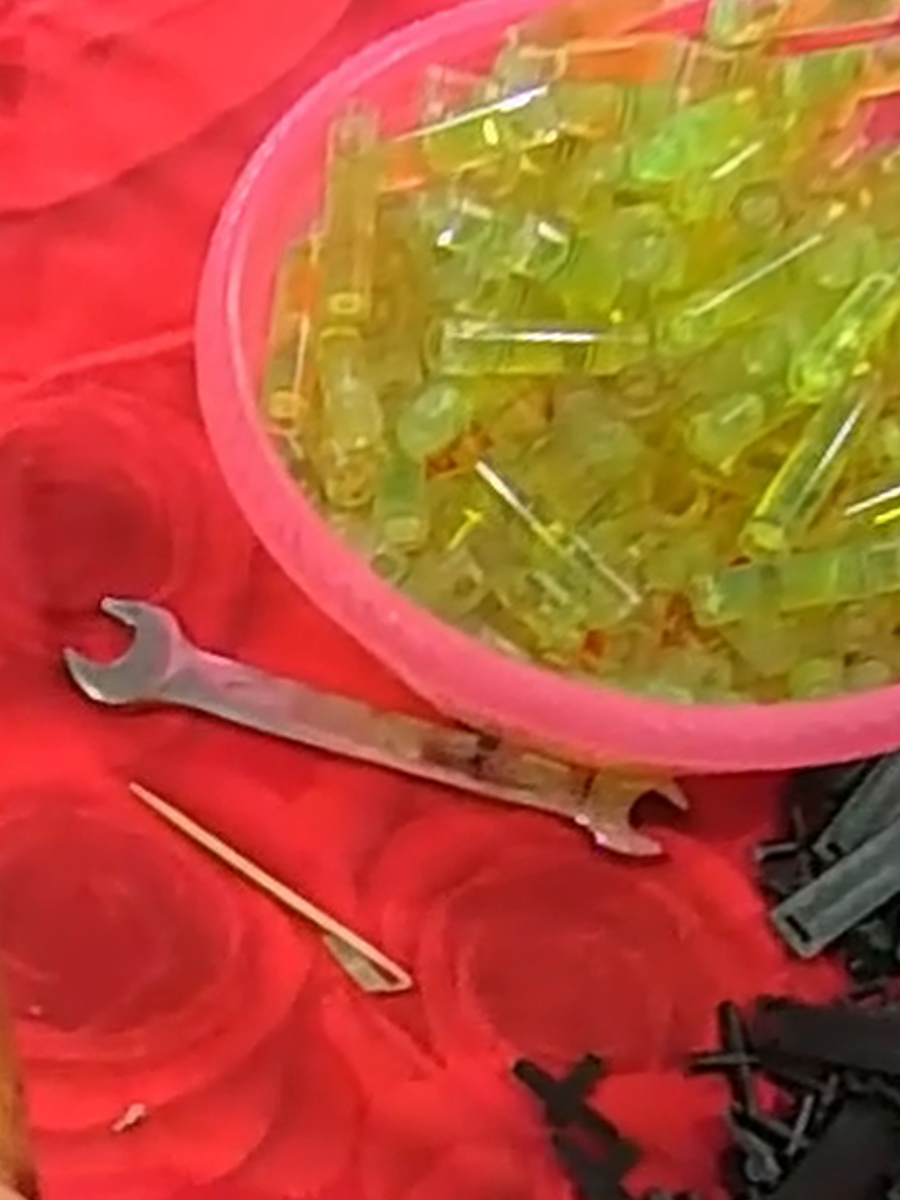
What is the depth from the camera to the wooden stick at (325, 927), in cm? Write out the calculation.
Edge pixels: (131, 782), (402, 994)
Actual size across the line of sight ≈ 6.3 cm
Size in the image = √((402 − 131)² + (994 − 782)²) = 344 px
Focal length ≈ 1640 px
Distance from the camera = focal length × actual size / size in the image = 1640 × 6.3 / 344 = 30.0 cm
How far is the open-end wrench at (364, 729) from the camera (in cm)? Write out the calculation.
Edge pixels: (66, 667), (655, 839)
Actual size across the line of sight ≈ 11.8 cm
Size in the image = √((655 − 66)² + (839 − 667)²) = 614 px
Distance from the camera = focal length × actual size / size in the image = 1640 × 11.8 / 614 = 31.5 cm
